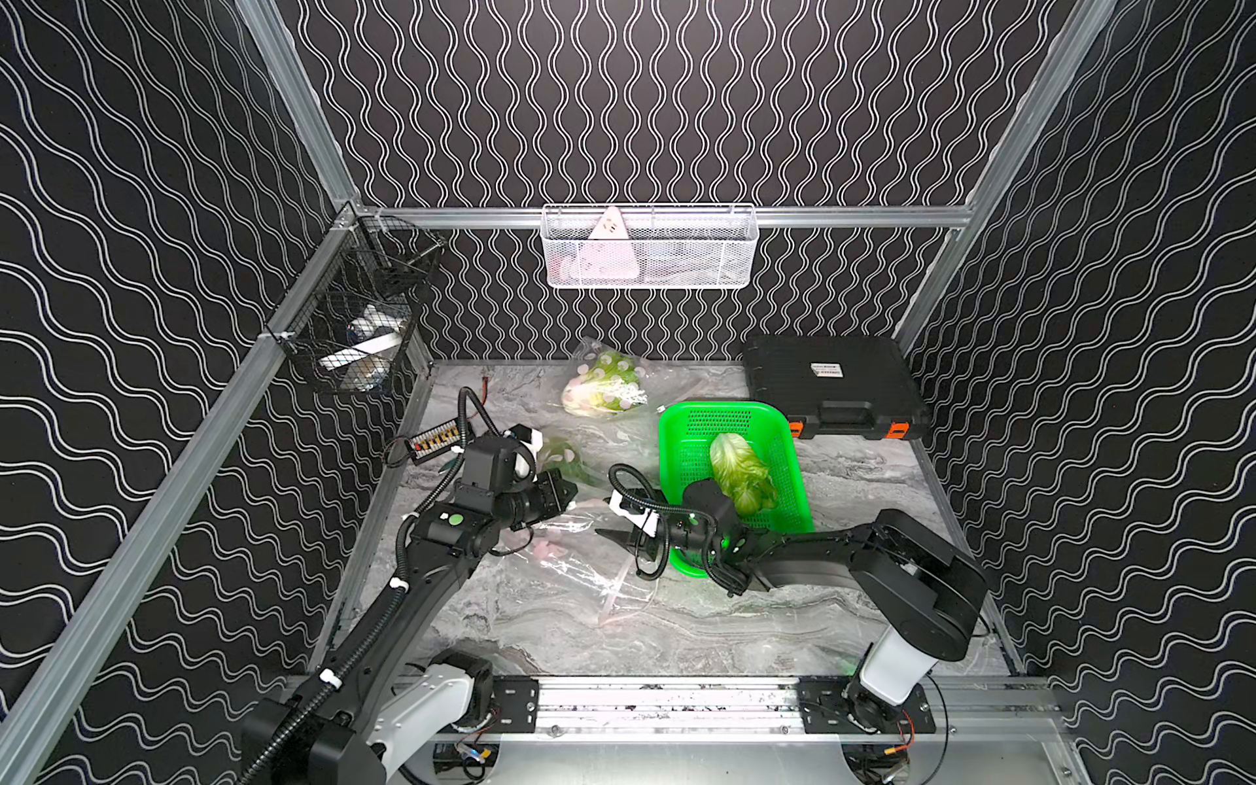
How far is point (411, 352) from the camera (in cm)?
121.8
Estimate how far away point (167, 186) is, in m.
0.567
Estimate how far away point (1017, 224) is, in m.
0.865
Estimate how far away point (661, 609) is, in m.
0.857
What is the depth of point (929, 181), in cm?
91.9
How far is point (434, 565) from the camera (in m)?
0.513
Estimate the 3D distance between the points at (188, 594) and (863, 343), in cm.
131.4
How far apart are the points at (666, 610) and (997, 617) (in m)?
0.615
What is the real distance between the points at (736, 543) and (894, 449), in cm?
58.1
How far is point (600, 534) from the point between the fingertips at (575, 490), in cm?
8.2
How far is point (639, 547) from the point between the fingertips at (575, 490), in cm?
14.2
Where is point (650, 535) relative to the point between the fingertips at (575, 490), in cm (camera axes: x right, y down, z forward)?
11.9, 5.9, -6.1
